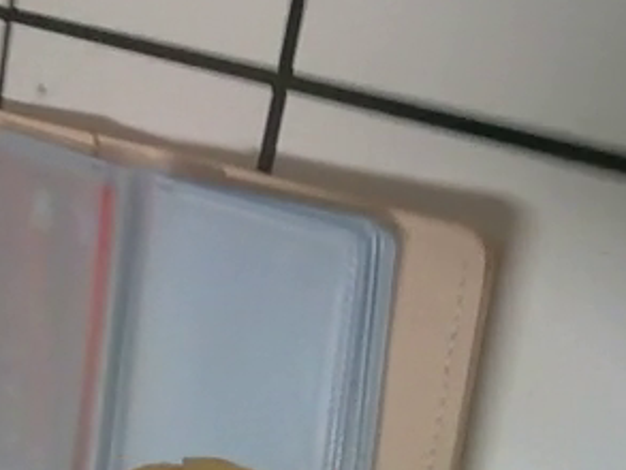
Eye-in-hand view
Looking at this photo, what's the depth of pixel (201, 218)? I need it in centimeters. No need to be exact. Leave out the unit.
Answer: 17
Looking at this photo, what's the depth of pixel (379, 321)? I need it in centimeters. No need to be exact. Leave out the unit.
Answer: 15
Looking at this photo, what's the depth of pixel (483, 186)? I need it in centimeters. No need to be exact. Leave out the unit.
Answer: 15
